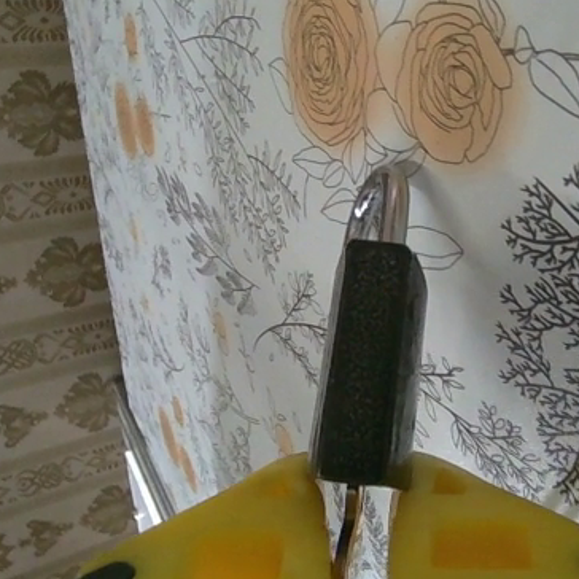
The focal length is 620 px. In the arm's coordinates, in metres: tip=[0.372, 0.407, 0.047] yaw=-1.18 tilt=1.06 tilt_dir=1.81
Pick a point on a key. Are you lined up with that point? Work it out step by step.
Key: at (369, 352)
Going straight down, the gripper lands at: (506, 431)
Error right in the image ≈ 0.011 m (as if seen from straight overhead; perspective puts the point's pixel left of the landing spot)
Error up in the image ≈ 0.029 m
Image right, in the arm's axes = (cos(yaw), sin(yaw)) = (cos(-1.18), sin(-1.18)) = (0.381, -0.925)
Image up, in the arm's axes = (-sin(yaw), cos(yaw)) = (0.925, 0.381)
Move = error right × image right + error up × image up = 0.011 × (0.381, -0.925) + 0.029 × (0.925, 0.381) = (0.031, 0.001) m
Target = tip + move = (0.372, 0.407) + (0.031, 0.001) = (0.403, 0.408) m
Length of the move = √(0.031² + 0.001²) = 0.031 m
Lined up (within 0.02 m)? 0.031 ≥ 0.02, so no
